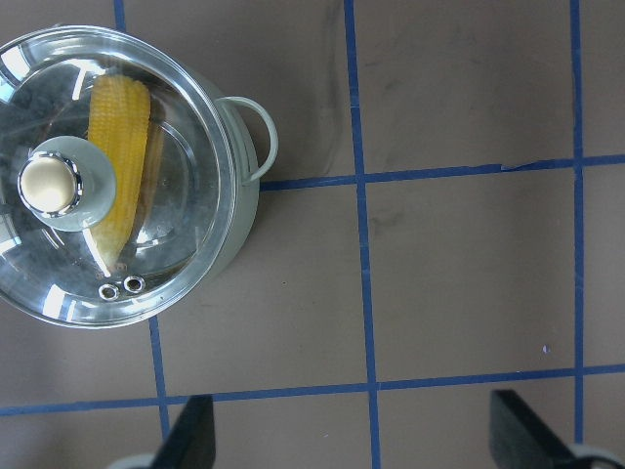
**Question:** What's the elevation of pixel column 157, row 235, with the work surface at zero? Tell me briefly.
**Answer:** It's 9 cm up.

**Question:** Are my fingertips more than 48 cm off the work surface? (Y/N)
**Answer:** N

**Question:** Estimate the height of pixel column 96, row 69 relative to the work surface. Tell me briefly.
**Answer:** Its height is 10 cm.

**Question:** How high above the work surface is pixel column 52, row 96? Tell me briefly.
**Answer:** It's 10 cm up.

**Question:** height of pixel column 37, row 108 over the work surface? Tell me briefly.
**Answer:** Its height is 10 cm.

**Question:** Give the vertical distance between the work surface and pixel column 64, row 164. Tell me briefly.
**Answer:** Its height is 19 cm.

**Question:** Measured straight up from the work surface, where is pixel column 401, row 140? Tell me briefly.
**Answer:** It's 0 cm up.

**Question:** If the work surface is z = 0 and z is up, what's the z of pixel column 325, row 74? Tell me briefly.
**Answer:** Its height is 0 cm.

